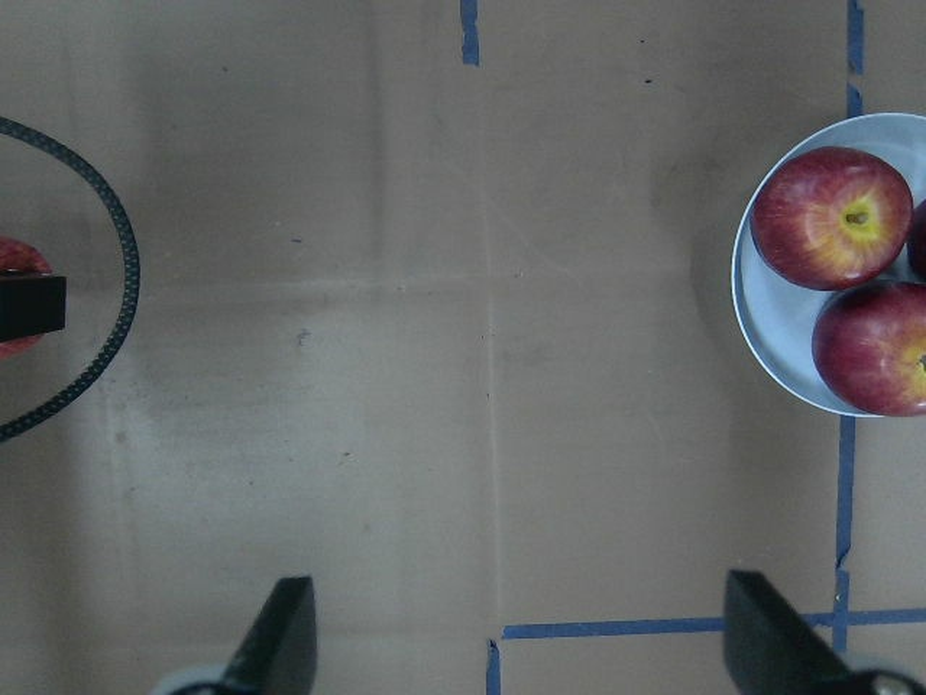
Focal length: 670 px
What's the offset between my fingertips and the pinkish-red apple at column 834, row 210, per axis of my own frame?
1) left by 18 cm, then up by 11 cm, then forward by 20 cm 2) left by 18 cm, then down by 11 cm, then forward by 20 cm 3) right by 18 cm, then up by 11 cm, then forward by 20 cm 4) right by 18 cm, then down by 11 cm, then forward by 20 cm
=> 3)
